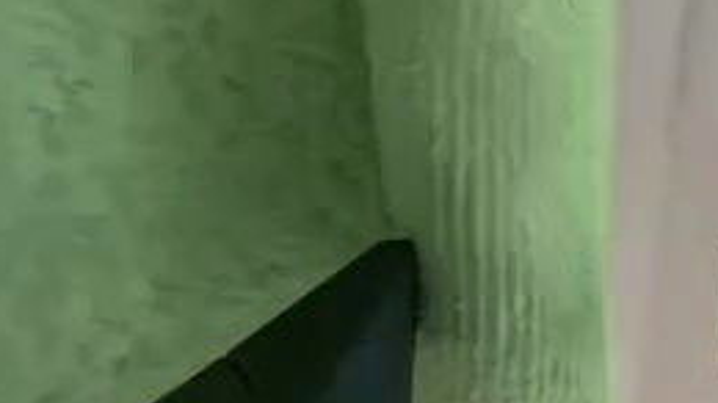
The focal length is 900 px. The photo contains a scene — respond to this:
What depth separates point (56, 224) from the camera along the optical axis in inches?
4.38

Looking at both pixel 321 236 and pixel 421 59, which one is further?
pixel 321 236

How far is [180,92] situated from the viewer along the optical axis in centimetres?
11.1

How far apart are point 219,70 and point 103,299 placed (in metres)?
0.031

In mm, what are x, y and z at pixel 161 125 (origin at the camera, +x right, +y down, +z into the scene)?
(-23, -9, 111)

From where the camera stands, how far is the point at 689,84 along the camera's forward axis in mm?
129

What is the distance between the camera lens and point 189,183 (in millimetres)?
113

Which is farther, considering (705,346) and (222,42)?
(705,346)

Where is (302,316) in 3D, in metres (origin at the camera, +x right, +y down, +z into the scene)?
(-0.005, 0.010, 0.084)

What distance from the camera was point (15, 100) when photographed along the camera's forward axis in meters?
0.107

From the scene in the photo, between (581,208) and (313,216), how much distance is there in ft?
0.114

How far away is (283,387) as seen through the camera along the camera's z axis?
7.1 centimetres

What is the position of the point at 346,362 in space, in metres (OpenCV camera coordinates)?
(-0.001, 0.013, 0.075)

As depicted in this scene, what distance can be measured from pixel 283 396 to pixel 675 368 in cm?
9.0

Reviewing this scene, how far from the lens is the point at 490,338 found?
0.106m

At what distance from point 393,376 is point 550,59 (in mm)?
37

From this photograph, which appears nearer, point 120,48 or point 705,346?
point 120,48

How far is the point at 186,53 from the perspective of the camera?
11.0 cm

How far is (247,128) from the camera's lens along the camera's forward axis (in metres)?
0.113

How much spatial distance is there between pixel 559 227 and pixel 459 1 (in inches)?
1.13
